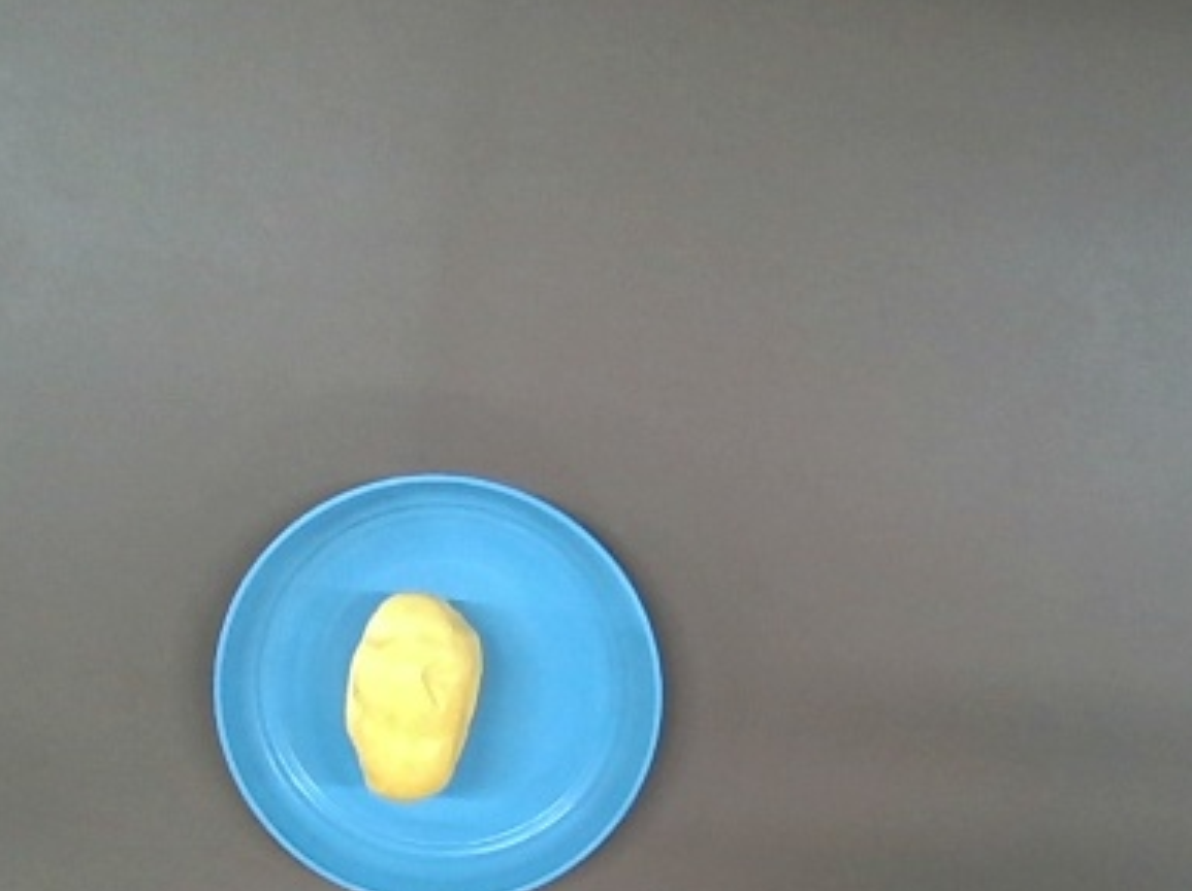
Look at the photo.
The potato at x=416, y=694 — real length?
3.4 in.

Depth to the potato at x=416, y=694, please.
19.4 in.

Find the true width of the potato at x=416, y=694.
2.1 in.

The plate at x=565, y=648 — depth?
21.5 in.

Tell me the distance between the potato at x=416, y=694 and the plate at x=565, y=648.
3.2 in.

